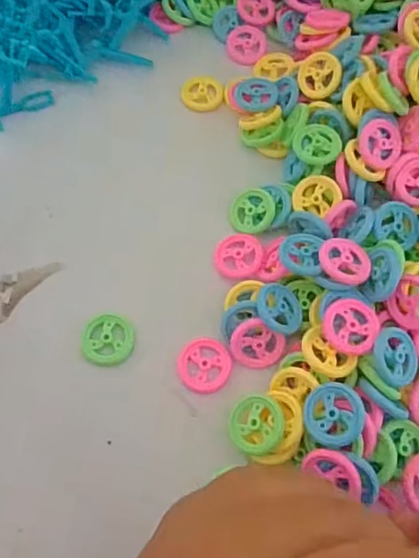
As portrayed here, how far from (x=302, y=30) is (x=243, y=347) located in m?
0.232

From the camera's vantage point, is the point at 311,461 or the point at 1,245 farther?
the point at 1,245

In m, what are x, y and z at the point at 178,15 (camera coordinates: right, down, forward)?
(-0.024, -0.201, 0.392)

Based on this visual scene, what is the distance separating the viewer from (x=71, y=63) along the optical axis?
1.217 feet

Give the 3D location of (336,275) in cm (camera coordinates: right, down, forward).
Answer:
(6.8, -0.2, 28.4)

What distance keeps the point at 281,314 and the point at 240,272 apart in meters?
0.040

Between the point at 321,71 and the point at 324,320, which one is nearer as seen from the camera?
the point at 324,320

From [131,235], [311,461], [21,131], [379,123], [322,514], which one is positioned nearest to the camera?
[322,514]

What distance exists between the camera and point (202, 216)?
44.0 centimetres

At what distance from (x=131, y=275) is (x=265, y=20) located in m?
0.220

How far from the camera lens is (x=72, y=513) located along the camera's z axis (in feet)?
1.017

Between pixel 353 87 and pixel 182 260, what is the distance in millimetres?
189

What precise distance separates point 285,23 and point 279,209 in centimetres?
15.7

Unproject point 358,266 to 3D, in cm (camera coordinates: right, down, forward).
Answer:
(8.2, -0.7, 29.0)

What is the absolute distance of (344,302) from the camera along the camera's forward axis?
28.4cm

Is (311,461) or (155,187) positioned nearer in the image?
(311,461)

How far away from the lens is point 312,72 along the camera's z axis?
0.342 m

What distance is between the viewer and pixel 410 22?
335mm

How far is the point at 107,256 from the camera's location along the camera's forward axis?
40.1 centimetres

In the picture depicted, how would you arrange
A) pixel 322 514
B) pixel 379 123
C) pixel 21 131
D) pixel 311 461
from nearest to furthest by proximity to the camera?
pixel 322 514
pixel 311 461
pixel 379 123
pixel 21 131

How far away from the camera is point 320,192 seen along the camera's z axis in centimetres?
32.0

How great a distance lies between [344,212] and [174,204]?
6.41 inches

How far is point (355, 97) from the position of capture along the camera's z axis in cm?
32.1
